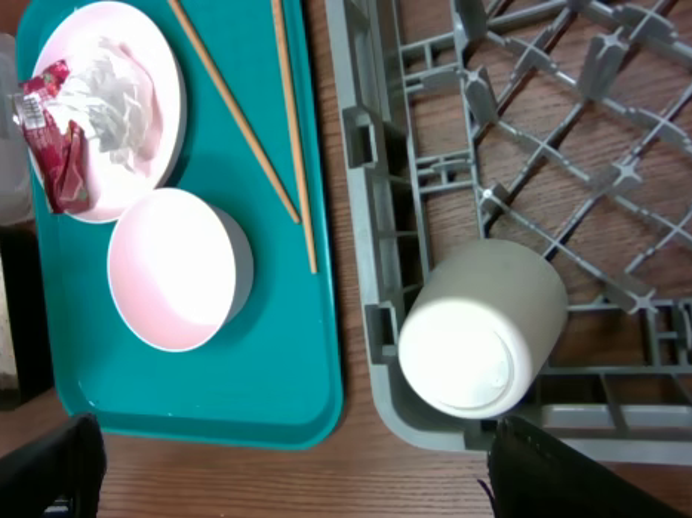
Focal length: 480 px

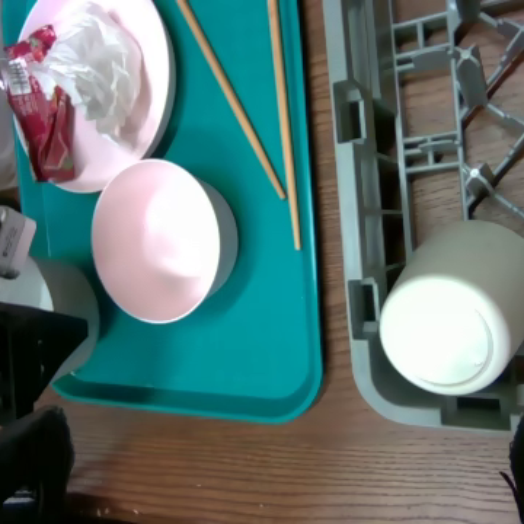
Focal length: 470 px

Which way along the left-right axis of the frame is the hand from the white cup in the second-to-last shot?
left
